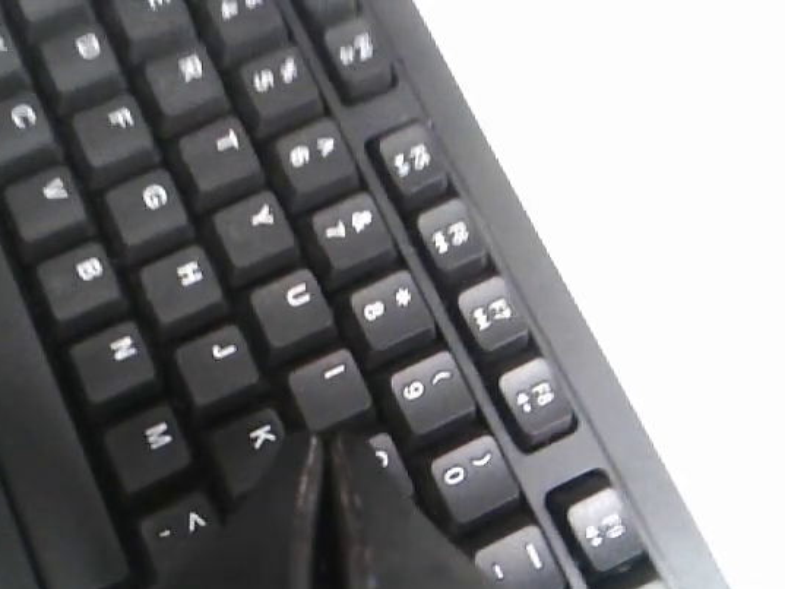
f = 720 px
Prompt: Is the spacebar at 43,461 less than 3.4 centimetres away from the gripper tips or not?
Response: No.

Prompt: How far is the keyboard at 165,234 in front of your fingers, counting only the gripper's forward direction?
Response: 5.0 centimetres.

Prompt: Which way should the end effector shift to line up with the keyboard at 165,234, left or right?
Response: Left.

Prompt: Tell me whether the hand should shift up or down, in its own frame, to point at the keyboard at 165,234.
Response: Up.

